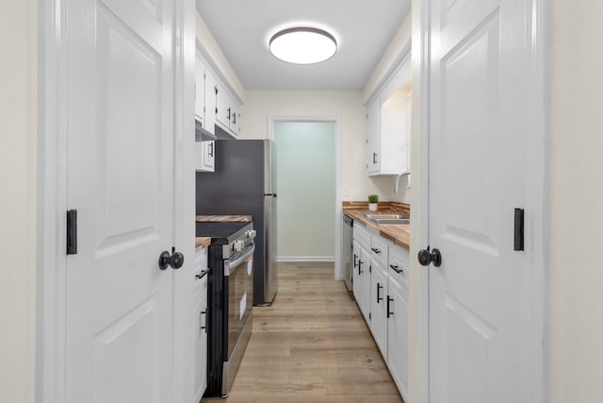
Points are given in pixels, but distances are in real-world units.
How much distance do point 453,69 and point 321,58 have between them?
75.6 inches

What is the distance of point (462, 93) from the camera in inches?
36.5

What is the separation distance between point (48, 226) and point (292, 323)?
2401mm

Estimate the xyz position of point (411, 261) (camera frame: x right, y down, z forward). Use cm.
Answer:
(46, 26, 133)

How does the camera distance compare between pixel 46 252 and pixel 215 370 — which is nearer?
pixel 46 252

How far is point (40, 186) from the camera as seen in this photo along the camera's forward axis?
1.82 ft

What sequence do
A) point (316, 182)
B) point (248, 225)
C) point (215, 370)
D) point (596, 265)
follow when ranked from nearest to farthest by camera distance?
point (596, 265)
point (215, 370)
point (248, 225)
point (316, 182)

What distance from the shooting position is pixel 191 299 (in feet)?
4.17

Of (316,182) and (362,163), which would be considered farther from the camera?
(316,182)

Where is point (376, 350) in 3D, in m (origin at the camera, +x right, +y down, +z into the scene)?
(0.53, 1.06, 2.23)

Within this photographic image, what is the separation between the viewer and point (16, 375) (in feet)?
1.77

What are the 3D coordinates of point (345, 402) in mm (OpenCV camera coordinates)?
(236, 1083, 1689)

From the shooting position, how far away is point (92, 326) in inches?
27.4

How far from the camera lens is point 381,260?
2043 mm

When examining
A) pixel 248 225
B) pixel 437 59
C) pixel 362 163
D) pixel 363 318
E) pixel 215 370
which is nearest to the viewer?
pixel 437 59

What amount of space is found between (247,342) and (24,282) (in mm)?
1979

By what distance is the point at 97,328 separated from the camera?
715 millimetres

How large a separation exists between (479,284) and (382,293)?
120cm

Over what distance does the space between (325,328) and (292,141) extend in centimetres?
326

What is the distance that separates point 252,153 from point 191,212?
1809 millimetres

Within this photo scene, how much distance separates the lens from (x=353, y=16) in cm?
233

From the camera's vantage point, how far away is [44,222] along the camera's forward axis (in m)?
0.56

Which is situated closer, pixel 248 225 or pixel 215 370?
pixel 215 370
